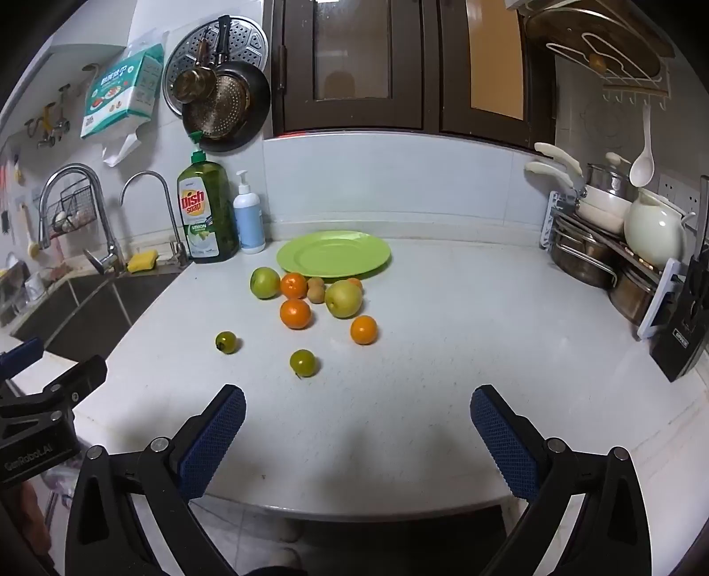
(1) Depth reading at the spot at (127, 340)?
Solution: About 12.8 inches
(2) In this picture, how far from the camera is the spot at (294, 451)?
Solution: About 8.5 inches
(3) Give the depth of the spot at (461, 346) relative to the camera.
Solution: About 12.9 inches
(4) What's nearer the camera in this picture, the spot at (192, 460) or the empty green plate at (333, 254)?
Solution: The spot at (192, 460)
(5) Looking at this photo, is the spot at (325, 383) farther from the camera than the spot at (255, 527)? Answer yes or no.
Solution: Yes
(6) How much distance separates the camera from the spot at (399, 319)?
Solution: About 14.9 inches
